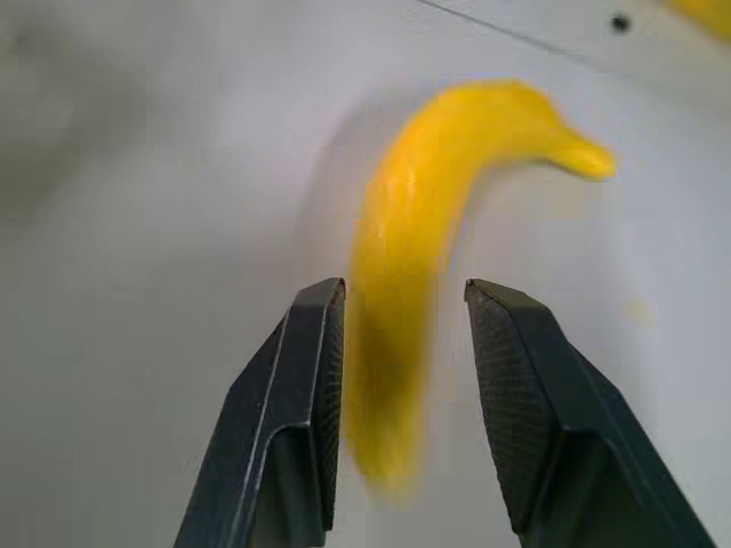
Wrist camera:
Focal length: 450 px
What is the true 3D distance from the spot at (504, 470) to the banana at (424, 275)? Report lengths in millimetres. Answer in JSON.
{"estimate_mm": 58}

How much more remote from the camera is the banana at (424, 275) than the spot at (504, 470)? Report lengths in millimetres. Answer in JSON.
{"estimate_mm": 48}

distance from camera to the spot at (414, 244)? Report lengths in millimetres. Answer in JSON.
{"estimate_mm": 121}

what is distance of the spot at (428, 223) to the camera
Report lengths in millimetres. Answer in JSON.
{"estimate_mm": 126}

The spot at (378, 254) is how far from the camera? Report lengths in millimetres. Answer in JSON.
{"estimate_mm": 118}

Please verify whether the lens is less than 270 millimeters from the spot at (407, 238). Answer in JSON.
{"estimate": true}

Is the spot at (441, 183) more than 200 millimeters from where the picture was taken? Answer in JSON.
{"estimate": false}

